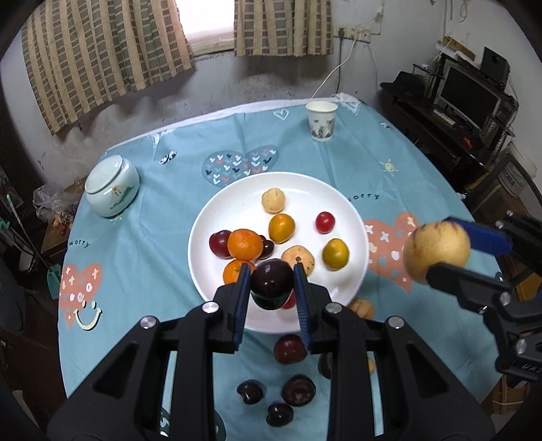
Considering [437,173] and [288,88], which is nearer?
[437,173]

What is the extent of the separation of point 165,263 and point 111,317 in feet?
0.463

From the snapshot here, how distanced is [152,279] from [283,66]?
1.068 metres

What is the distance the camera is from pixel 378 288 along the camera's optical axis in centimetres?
26.2

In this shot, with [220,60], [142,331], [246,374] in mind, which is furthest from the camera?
[220,60]

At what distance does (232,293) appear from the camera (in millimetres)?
90

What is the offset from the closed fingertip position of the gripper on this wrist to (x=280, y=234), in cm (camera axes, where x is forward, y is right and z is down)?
(15.7, 1.3, -0.7)

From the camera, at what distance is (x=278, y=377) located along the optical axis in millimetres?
200

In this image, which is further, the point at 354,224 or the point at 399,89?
the point at 399,89

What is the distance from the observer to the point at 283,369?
206 millimetres

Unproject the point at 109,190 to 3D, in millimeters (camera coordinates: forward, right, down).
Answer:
(313, -312, -48)

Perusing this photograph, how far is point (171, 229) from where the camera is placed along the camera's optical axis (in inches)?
13.04

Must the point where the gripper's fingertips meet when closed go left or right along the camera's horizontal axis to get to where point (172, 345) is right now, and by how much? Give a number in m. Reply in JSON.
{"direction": "left", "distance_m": 0.037}

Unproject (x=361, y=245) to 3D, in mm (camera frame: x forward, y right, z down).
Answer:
(273, 128, 43)

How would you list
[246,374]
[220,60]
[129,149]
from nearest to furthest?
[246,374]
[129,149]
[220,60]

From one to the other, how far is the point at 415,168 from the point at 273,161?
1.074ft

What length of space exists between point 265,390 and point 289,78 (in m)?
1.197

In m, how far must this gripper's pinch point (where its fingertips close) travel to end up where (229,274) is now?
0.129

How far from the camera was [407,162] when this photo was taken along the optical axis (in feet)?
1.294

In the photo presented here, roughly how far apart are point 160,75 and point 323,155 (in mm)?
777

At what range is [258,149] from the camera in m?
0.445

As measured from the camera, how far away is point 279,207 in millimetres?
323

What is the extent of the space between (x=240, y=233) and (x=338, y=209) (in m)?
0.162

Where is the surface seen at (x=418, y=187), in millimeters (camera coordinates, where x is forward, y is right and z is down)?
(356, 311, -58)

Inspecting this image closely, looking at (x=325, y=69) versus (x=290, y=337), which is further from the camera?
(x=325, y=69)

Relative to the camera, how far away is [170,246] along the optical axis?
31.1 centimetres

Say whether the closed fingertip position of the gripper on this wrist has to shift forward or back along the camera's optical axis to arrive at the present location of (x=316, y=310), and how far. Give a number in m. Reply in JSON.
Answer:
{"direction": "back", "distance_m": 0.052}
